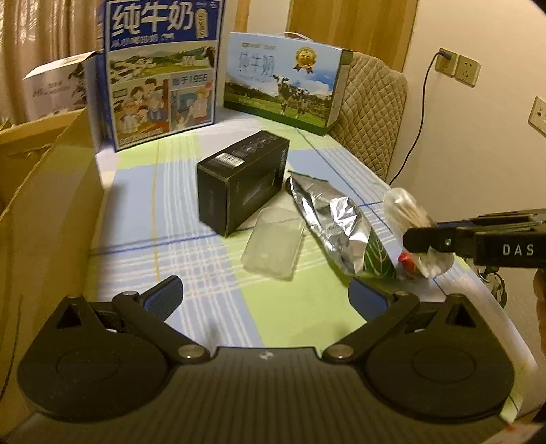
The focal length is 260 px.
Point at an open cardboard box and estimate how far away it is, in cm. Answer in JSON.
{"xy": [51, 205], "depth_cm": 15.4}
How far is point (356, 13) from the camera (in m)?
0.56
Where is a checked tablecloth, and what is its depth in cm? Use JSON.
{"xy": [143, 219], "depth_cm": 28.9}
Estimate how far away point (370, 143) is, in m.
0.83
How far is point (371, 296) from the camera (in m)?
0.11
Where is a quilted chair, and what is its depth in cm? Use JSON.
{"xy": [372, 113], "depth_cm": 76.0}
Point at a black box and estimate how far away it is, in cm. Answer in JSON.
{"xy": [242, 181], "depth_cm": 25.9}
